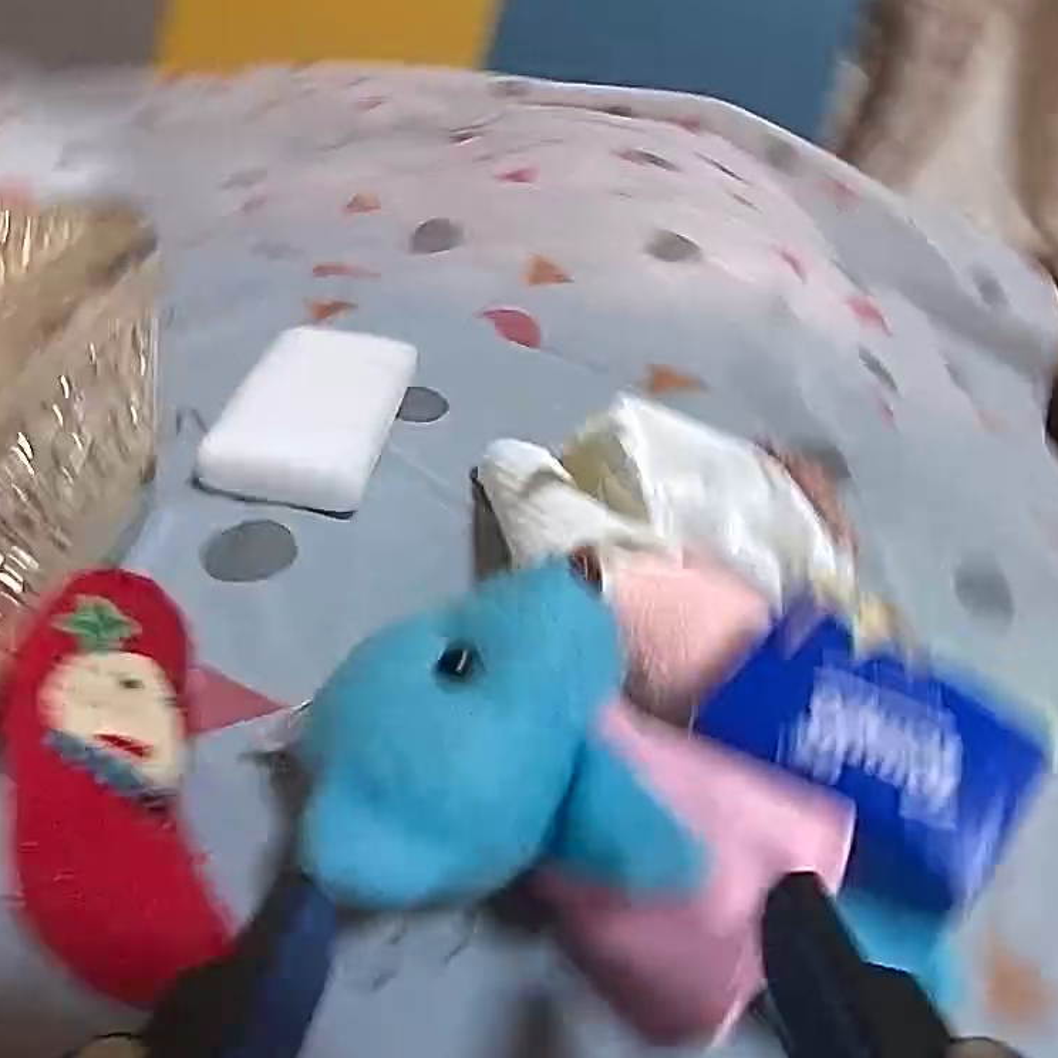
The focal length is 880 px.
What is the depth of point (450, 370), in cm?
36.8
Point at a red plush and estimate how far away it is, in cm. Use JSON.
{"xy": [117, 900], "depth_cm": 14.6}
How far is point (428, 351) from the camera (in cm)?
37.6
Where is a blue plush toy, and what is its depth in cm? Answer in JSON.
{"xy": [457, 760], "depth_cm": 15.4}
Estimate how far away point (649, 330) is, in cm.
41.7
